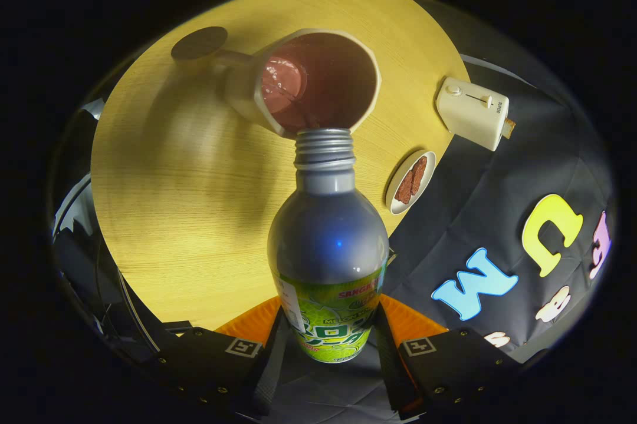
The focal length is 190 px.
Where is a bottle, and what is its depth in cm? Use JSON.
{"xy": [327, 249], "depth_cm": 7.6}
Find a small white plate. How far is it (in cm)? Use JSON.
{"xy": [406, 165], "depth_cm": 38.0}
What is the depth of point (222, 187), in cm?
19.3
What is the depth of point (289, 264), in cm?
8.0
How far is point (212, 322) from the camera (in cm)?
32.2
